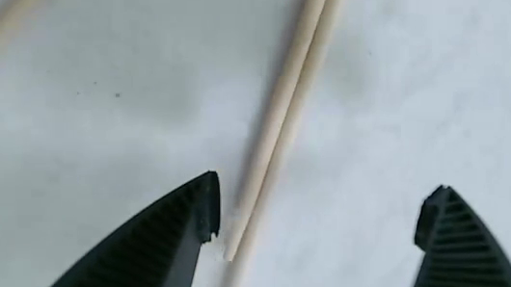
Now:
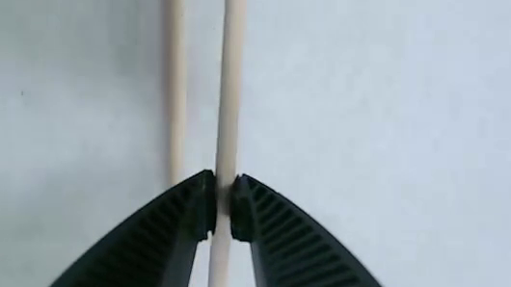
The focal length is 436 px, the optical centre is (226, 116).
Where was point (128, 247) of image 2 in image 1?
on the gripper
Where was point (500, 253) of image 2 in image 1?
out of view
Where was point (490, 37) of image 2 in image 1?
out of view
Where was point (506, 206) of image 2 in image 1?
out of view
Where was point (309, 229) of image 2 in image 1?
on the gripper
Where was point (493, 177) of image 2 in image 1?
out of view
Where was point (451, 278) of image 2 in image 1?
out of view
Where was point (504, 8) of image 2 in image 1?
out of view
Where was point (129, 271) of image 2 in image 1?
on the gripper
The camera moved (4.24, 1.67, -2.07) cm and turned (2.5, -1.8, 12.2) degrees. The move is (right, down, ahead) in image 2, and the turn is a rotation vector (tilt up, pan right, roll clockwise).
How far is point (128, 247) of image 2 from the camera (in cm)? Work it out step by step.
In image 1: it moves with the camera, so can't triangulate
Estimated depth: about 9.8 cm
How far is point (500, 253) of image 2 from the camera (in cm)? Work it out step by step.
In image 1: out of view, so can't triangulate
Estimated depth: about 21.6 cm
